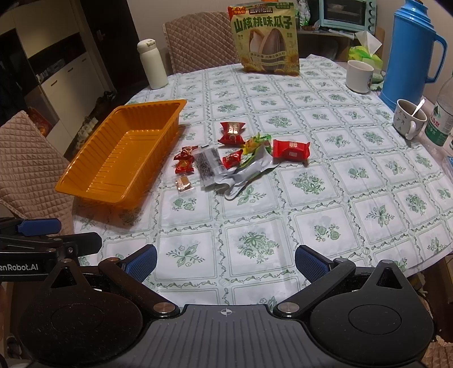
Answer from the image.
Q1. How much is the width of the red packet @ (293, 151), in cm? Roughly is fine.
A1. 3 cm

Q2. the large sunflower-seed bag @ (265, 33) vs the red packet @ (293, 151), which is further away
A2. The large sunflower-seed bag

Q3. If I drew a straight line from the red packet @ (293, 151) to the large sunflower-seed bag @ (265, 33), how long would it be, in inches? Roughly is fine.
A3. 16 in

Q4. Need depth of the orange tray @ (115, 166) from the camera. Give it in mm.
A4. 421 mm

